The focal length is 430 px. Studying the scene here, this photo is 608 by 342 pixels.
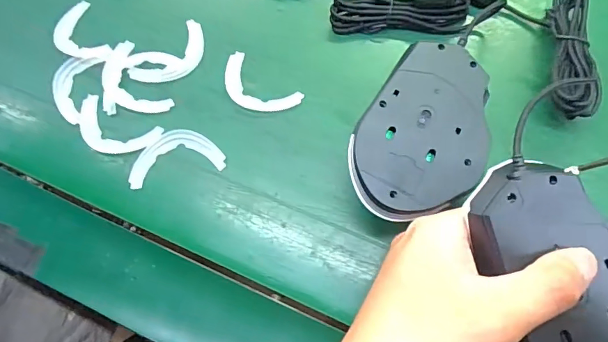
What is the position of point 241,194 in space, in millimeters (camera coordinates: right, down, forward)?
(-41, 16, 287)

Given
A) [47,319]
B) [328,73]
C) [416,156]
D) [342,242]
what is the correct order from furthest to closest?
[47,319]
[328,73]
[342,242]
[416,156]

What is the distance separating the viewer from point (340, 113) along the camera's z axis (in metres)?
0.305

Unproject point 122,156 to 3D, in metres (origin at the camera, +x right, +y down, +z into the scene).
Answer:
(-0.126, -0.010, 0.308)

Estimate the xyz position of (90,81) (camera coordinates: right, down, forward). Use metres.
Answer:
(-0.161, -0.068, 0.336)

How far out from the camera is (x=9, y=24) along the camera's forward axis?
1.924 feet

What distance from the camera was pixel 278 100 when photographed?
31.5 centimetres

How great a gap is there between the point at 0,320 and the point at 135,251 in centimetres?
27.7

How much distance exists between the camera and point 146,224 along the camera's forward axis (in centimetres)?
28.9

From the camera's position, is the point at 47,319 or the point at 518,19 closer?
the point at 518,19

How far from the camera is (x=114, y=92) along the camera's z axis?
327mm

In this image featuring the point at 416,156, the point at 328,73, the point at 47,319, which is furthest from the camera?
the point at 47,319

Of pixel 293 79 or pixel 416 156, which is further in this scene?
pixel 293 79

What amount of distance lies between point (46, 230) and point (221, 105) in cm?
14.1

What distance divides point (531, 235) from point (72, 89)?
32.6 centimetres

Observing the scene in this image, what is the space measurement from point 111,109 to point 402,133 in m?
0.216

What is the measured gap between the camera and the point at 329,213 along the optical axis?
28.0cm

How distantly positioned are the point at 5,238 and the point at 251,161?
0.167 metres

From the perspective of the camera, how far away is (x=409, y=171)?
0.785 ft

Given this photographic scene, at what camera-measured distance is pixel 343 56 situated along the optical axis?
32.4 centimetres

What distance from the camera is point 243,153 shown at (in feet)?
0.985

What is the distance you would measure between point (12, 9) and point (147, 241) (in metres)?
0.482

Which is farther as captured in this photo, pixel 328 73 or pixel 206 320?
pixel 328 73
